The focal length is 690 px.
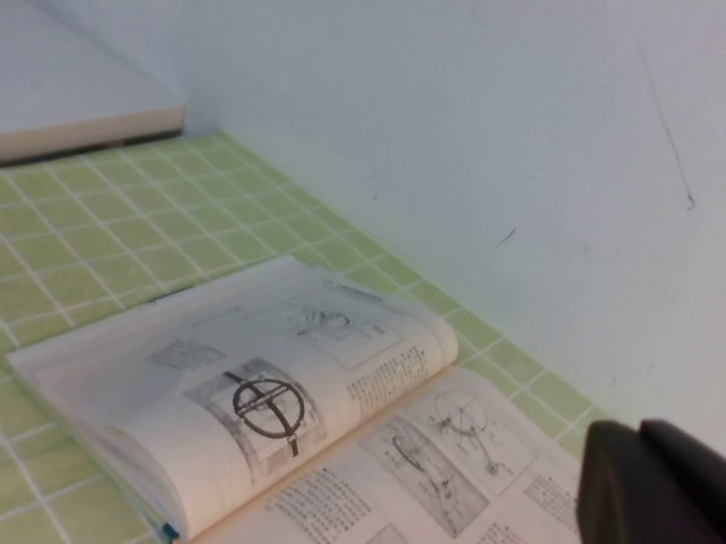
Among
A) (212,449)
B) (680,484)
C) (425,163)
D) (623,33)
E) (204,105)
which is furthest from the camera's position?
(204,105)

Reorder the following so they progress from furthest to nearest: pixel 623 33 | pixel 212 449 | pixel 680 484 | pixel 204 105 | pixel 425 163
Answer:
pixel 204 105
pixel 425 163
pixel 623 33
pixel 212 449
pixel 680 484

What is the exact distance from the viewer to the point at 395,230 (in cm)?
66.0

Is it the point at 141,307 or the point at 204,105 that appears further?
the point at 204,105

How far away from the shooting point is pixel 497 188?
1.869 feet

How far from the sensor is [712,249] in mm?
475

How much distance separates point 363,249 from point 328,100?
0.490ft

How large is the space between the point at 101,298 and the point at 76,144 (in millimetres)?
306

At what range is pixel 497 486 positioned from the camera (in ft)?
1.470

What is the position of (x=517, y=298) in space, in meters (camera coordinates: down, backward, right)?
(0.010, -0.593, 0.135)

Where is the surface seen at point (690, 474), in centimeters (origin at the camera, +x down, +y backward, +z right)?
(2.6, -9.6, 4.6)

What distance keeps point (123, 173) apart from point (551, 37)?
389 mm

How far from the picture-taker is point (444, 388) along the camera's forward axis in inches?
19.74

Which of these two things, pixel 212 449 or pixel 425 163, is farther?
pixel 425 163

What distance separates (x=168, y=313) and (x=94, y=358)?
0.229 feet

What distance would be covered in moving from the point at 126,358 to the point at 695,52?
0.413 m

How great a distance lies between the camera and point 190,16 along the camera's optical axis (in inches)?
29.54

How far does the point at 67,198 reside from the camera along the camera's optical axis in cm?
58.7

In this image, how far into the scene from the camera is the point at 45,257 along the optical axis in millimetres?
523

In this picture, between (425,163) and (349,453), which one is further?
(425,163)

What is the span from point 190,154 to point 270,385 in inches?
14.00

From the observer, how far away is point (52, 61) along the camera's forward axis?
798 mm

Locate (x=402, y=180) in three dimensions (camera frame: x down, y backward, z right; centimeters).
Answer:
(-9.8, -63.4, 3.8)
